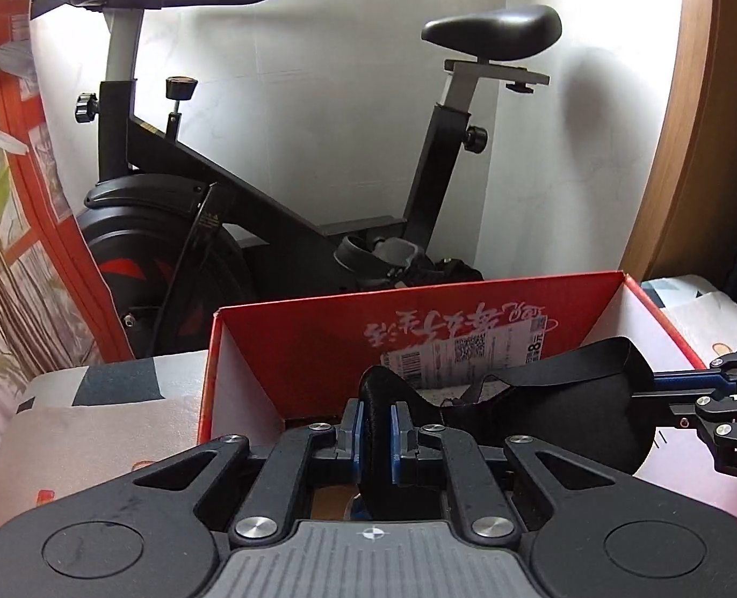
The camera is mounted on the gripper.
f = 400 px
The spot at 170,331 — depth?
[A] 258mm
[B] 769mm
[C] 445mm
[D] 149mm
B
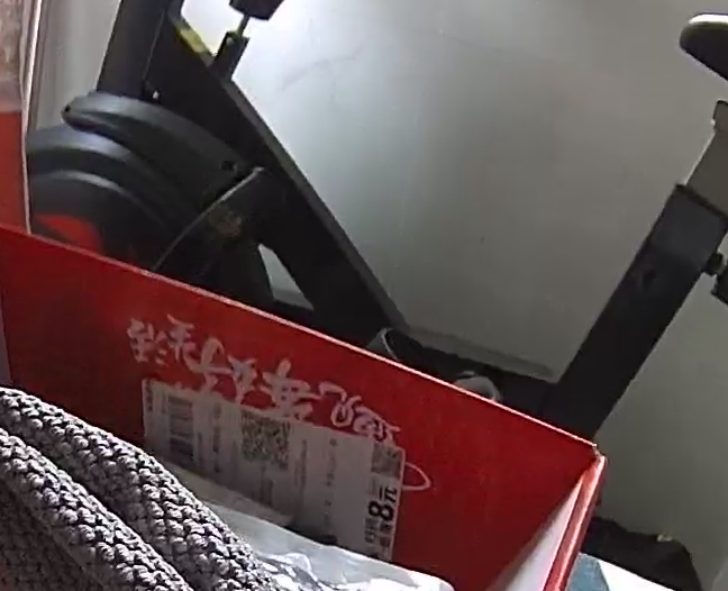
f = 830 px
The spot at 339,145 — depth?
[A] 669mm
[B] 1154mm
B
